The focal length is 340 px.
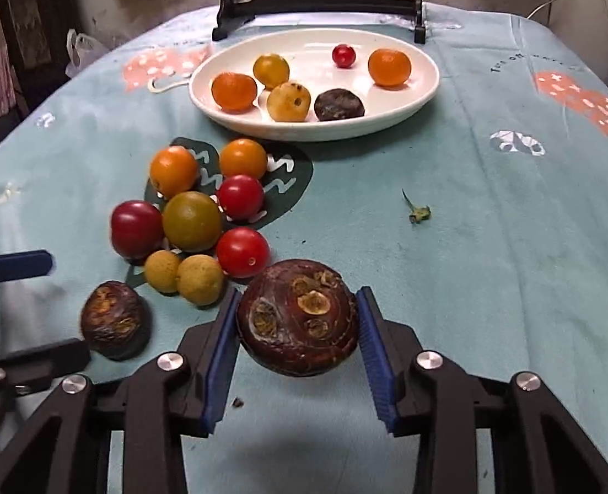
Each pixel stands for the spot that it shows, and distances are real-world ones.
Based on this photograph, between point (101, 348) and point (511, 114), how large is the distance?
0.37m

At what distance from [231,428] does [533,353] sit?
15.5cm

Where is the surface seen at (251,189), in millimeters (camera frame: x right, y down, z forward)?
(-34, -37, 215)

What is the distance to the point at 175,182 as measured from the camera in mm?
232

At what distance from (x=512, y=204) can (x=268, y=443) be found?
209mm

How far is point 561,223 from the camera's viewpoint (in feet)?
0.61

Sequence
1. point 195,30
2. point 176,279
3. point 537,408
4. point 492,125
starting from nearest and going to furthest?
point 537,408 < point 176,279 < point 492,125 < point 195,30

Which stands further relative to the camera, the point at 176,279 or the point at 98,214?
the point at 98,214

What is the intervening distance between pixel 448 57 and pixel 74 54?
4.323ft

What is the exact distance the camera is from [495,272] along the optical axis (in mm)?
175

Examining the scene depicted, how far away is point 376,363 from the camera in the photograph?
8.7 cm

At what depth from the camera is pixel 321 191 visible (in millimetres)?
236

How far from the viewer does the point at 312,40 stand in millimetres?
384

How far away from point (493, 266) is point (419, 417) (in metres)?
0.14

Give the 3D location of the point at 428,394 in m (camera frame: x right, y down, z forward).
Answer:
(0.029, 0.036, 0.072)

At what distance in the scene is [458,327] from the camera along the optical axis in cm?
15.9

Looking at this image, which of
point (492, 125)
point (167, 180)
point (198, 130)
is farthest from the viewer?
point (198, 130)

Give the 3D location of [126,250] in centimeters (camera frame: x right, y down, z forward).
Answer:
(-11.3, 0.4, 19.6)

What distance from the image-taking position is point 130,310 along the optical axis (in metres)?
0.17

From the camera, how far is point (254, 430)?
0.461ft

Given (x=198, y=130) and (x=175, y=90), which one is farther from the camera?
(x=175, y=90)

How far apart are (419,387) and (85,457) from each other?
78 mm
